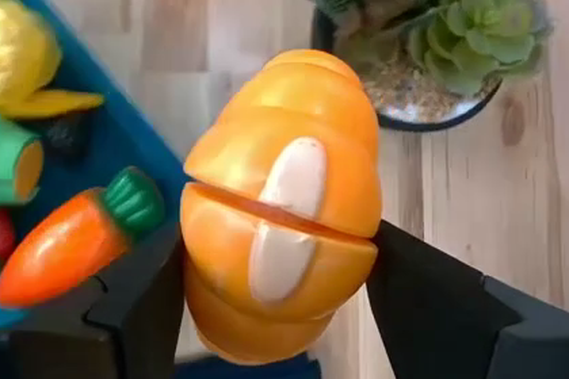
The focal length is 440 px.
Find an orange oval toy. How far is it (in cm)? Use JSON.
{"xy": [281, 205], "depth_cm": 7.8}
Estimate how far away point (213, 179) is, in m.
0.083
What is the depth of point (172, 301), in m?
0.088
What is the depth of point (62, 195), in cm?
23.7
